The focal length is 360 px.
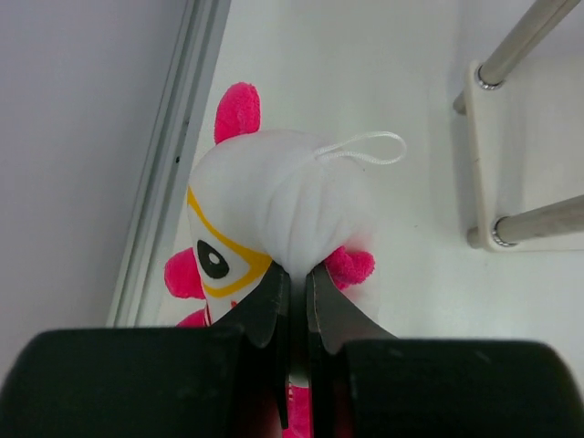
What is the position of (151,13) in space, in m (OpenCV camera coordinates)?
(-0.170, -0.243, 0.415)

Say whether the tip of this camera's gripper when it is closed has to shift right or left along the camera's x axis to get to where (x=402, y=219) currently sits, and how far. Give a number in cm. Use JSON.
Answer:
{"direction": "right", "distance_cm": 11.9}

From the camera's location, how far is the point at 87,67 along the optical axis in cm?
33.1

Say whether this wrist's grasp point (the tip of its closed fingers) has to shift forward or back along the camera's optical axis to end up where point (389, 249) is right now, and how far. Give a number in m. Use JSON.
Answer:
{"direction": "forward", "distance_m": 0.249}

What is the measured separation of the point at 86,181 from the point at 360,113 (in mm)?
311

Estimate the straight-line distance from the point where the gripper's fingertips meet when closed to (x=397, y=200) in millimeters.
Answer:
285

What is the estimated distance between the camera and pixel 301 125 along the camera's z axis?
42.6 centimetres

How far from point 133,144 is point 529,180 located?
431 mm

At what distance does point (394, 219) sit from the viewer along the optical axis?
40.4 cm

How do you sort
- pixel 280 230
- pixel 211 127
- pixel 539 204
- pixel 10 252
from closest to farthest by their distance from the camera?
pixel 280 230 → pixel 10 252 → pixel 539 204 → pixel 211 127

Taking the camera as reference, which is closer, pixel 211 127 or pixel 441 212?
pixel 441 212

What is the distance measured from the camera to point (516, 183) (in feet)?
1.12

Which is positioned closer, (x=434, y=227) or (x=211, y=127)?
(x=434, y=227)

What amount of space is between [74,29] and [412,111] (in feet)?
1.16

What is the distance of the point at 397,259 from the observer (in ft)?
1.30

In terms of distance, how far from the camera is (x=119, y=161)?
40.5 centimetres

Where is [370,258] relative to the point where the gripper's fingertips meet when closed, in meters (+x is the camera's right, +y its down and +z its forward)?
(0.029, -0.003, -0.005)

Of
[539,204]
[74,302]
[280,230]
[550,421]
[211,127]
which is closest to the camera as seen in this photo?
[550,421]

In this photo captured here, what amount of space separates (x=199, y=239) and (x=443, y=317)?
1.052 ft

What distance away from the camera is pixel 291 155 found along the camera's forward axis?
0.436ft

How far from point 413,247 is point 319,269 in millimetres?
301

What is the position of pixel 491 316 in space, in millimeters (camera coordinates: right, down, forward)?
(211, 105, 383)

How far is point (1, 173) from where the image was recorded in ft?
0.88

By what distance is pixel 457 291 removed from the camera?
0.39 m

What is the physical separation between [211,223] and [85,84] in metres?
0.28

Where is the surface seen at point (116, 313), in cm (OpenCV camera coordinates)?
(-21.1, 11.0, 41.4)

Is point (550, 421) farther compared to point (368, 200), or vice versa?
point (368, 200)
